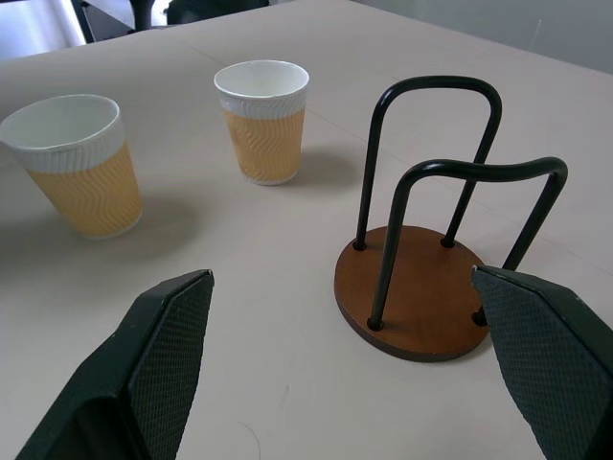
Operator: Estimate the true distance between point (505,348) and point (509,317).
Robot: About 0.3 inches
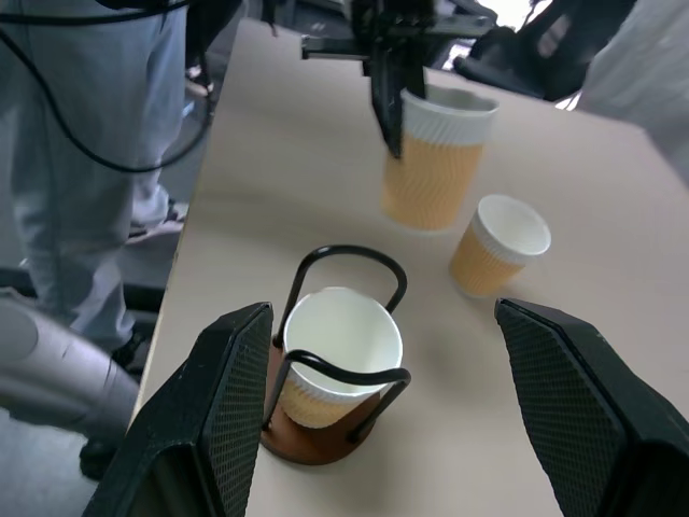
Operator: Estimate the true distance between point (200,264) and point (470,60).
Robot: About 34.9 inches
